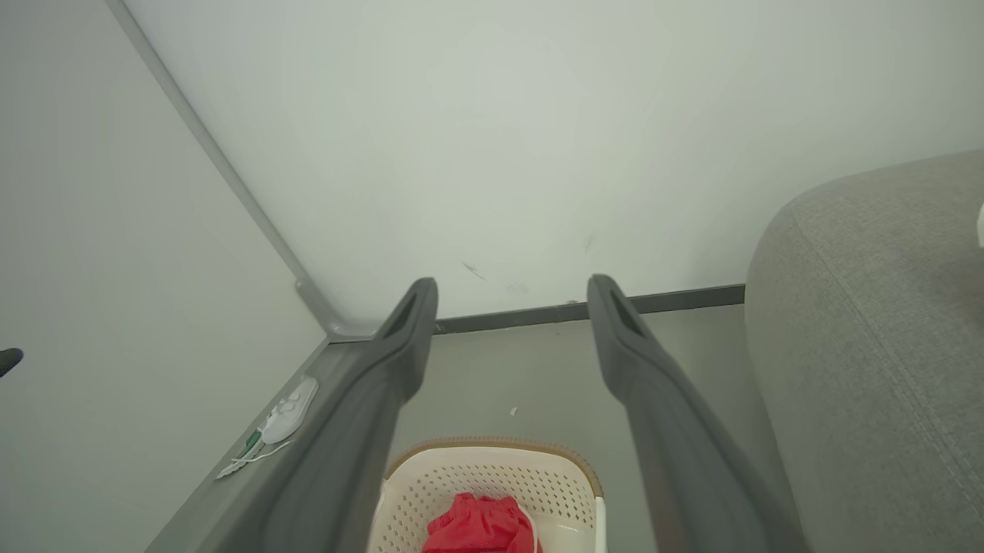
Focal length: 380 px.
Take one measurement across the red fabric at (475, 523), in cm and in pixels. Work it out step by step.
Real size ~ 14.0 cm
Endpoints: (430, 523), (530, 523)
Apparent size = 530 - 430 = 100 px
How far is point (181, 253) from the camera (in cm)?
73.5
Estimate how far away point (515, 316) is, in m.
0.888
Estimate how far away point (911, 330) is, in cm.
22.2
